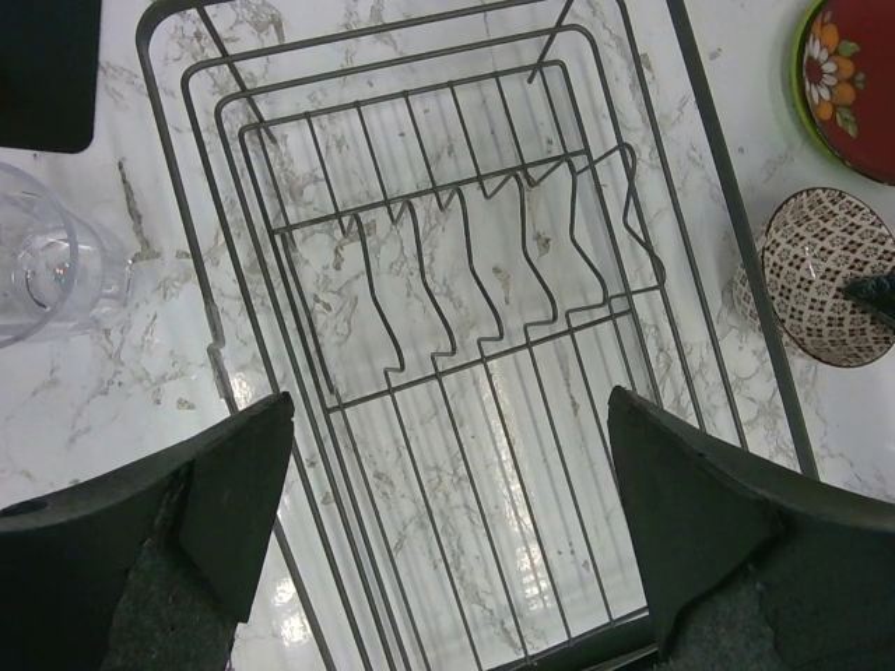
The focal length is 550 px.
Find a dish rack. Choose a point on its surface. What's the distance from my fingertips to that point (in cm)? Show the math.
Where the fingertips would meet: pixel (449, 406), depth ≈ 14.9 cm
Dish rack: pixel (427, 189), depth ≈ 35.6 cm
Ahead = object depth - fingertip depth = 35.6 - 14.9 = 20.7 cm
Right of the fingertips ≈ -1.7 cm
Down from the fingertips ≈ -11.5 cm
Straight-line distance = √(ahead² + right² + down²) = √(20.7² + (-1.7)² + (-11.5)²) = 23.7 cm
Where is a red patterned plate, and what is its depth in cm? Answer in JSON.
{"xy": [849, 52], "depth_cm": 40.4}
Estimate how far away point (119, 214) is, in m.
0.322
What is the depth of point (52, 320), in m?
0.240
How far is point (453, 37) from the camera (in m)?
0.361
